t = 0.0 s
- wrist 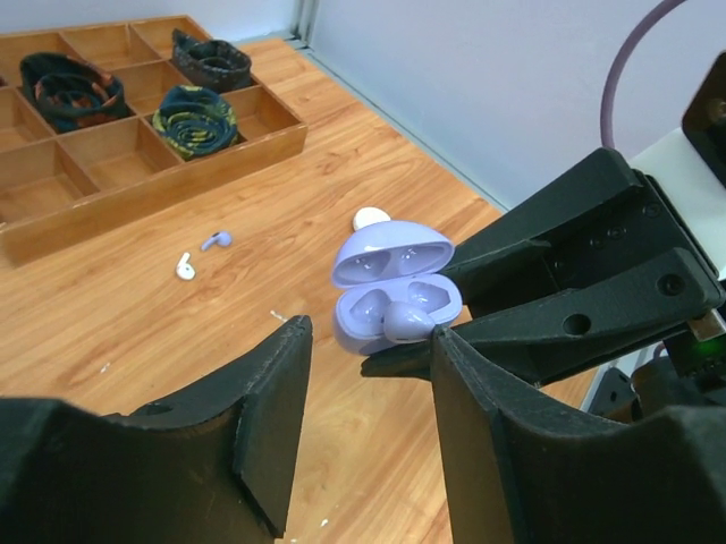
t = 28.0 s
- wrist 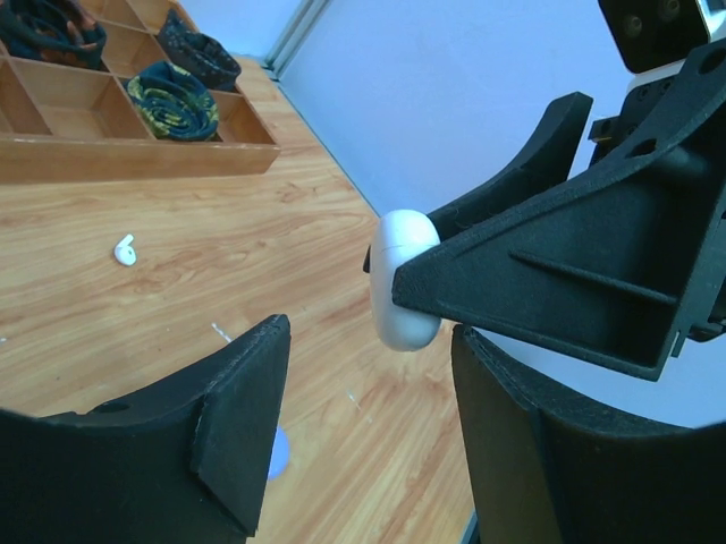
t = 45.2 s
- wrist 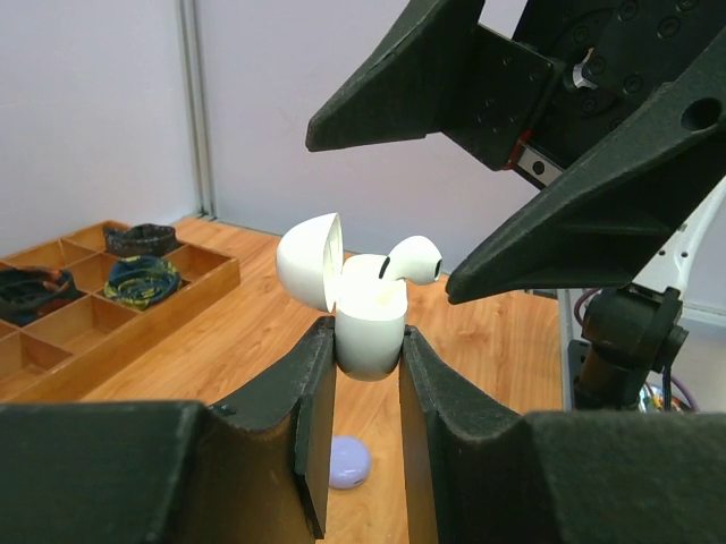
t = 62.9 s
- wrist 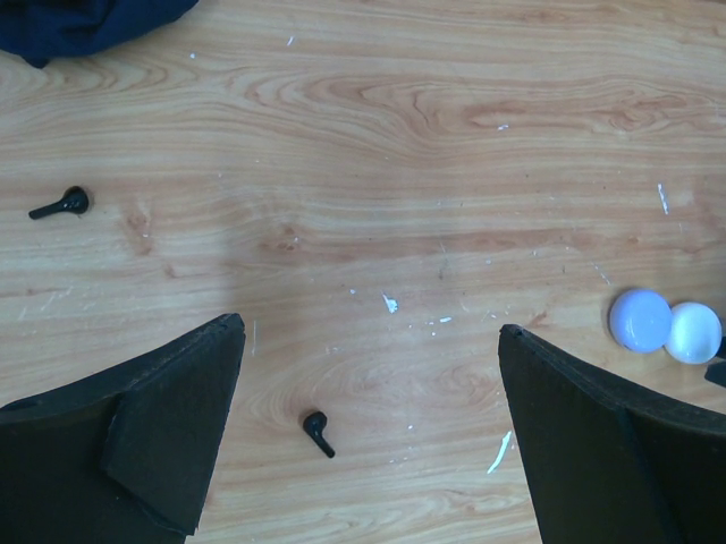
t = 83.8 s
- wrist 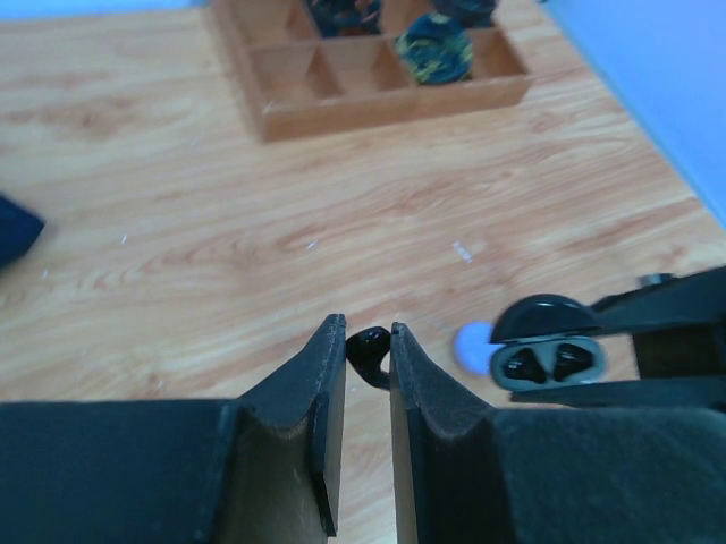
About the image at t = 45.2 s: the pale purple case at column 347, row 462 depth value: 385mm.
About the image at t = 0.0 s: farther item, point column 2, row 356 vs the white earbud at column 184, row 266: The white earbud at column 184, row 266.
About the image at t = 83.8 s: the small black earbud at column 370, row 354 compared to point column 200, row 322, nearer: The small black earbud at column 370, row 354.
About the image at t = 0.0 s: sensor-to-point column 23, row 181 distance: 427mm.
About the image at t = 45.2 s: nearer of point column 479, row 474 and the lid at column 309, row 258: Point column 479, row 474.
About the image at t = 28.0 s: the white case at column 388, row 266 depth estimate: 133mm.
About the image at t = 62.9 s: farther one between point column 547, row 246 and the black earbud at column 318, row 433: Point column 547, row 246.
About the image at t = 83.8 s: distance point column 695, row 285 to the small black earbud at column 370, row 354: 140mm.
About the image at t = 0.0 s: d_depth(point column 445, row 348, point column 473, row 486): 34mm.
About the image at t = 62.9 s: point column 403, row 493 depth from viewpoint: 304mm.
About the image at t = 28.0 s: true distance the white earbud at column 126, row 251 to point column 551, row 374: 662mm.
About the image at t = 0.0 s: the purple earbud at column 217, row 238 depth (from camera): 462mm.
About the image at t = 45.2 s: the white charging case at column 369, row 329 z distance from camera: 118mm.
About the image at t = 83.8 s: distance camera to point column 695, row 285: 180mm.
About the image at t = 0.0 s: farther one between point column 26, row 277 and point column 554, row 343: Point column 26, row 277.
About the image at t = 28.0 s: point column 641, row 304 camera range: 134mm.
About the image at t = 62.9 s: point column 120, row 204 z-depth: 268mm.
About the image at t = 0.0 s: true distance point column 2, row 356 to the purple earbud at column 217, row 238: 203mm.
